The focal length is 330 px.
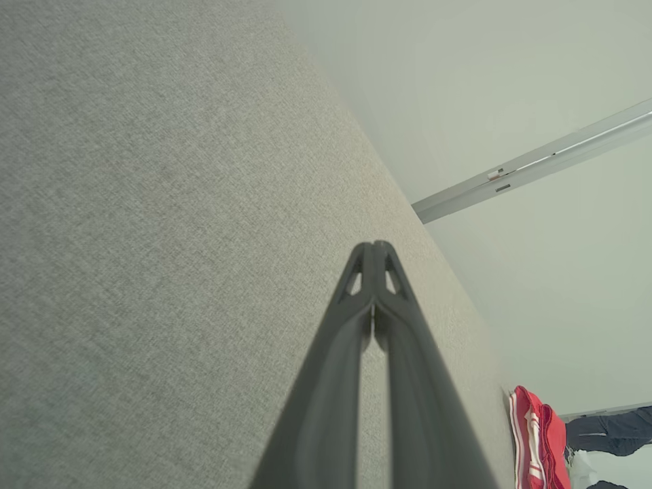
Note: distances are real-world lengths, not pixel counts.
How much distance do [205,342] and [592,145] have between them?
32.17 inches

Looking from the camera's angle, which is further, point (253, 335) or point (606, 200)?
point (606, 200)

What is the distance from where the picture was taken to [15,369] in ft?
0.43

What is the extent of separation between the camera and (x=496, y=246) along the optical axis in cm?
84.5

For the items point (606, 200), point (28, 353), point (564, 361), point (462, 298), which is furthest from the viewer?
point (564, 361)

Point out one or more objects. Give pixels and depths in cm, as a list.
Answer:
- garment (538, 441): 46.6 cm

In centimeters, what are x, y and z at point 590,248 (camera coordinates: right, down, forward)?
(67.6, 1.2, 77.2)

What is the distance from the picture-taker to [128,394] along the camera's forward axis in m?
0.15

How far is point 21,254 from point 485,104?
744 millimetres

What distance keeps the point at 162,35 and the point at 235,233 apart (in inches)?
5.70

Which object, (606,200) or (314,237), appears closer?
(314,237)

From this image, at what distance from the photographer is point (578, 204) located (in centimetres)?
71.5

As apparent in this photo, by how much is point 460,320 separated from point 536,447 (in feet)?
0.73

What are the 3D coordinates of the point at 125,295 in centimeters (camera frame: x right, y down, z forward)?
(-9.2, 2.3, 16.2)

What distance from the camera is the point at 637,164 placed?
2.054ft

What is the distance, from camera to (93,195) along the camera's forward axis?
0.16 meters

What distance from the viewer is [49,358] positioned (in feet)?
0.45

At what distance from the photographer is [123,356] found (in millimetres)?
155
